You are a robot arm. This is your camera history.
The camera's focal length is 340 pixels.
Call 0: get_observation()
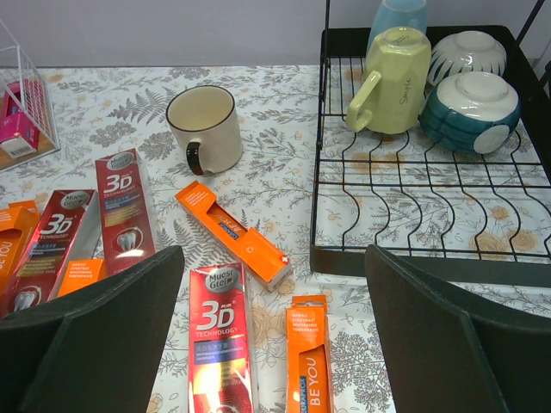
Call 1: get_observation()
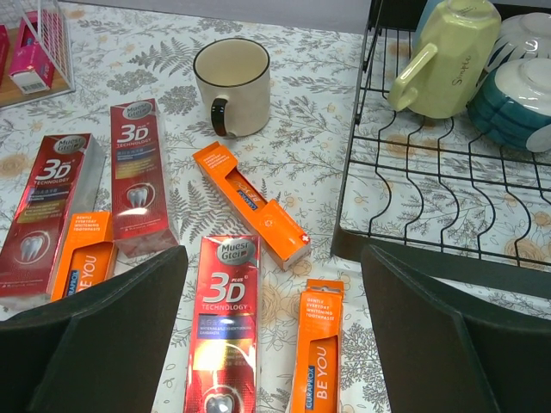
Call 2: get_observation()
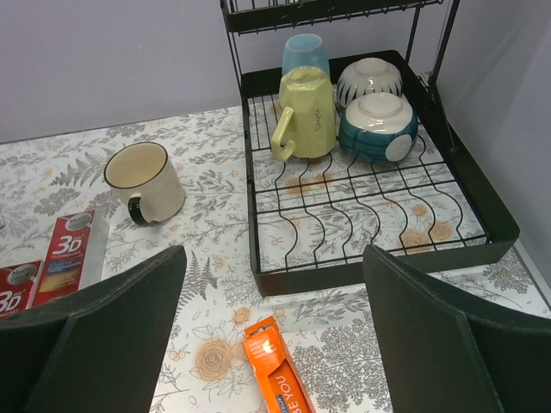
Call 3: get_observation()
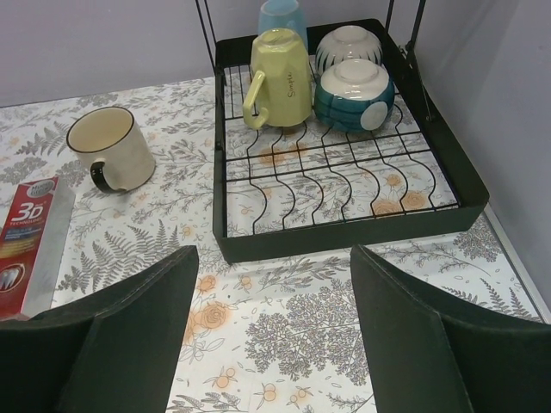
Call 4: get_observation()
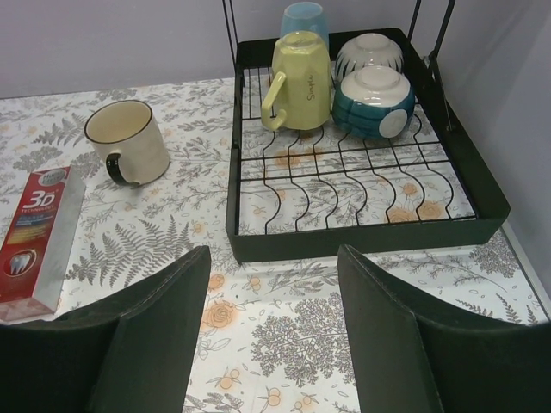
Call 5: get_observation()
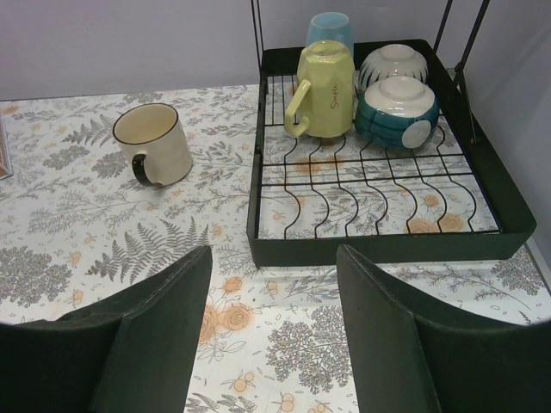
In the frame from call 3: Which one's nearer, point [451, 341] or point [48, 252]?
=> point [451, 341]
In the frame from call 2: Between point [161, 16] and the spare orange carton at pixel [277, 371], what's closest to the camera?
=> the spare orange carton at pixel [277, 371]
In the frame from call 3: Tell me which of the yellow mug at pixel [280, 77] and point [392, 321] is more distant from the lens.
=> the yellow mug at pixel [280, 77]
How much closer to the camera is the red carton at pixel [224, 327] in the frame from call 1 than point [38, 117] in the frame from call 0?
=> 0.249 m
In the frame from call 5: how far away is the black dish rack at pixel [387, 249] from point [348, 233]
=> 0.077 m
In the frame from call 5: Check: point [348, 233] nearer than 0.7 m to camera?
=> yes
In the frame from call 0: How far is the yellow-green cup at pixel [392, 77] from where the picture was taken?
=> 0.396 m
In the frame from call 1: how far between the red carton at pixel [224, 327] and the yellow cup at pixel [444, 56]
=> 0.351 m
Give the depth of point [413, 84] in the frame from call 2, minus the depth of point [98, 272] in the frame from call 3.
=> 0.130 m
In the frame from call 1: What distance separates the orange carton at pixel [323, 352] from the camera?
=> 0.286 m
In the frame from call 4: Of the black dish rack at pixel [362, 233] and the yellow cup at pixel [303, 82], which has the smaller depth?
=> the black dish rack
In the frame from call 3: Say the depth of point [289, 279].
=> 0.382 m
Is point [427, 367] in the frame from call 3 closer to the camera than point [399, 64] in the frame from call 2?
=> yes
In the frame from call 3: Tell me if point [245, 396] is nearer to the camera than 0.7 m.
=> yes
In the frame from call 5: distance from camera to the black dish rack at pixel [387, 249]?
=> 0.340 m
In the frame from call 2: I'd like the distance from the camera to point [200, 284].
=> 0.431 m
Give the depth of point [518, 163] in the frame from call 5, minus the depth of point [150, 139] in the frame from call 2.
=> -0.167 m
